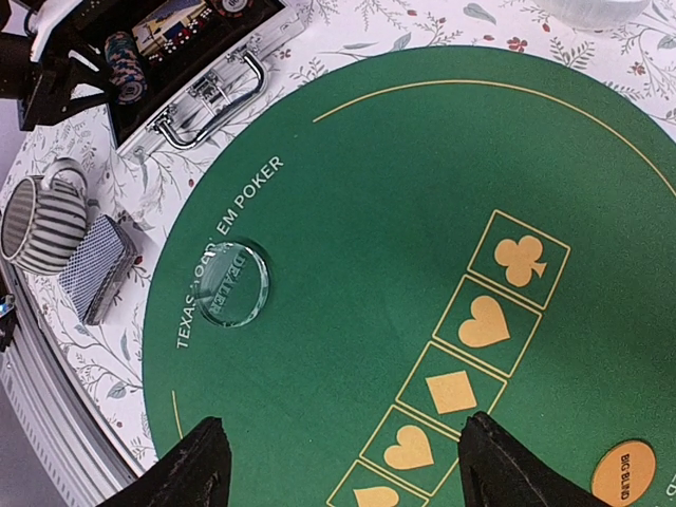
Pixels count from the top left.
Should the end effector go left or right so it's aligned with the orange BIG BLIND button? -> right
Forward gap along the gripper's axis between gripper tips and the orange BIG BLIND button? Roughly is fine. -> 0.01 metres
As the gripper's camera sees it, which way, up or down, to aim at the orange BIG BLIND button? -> down
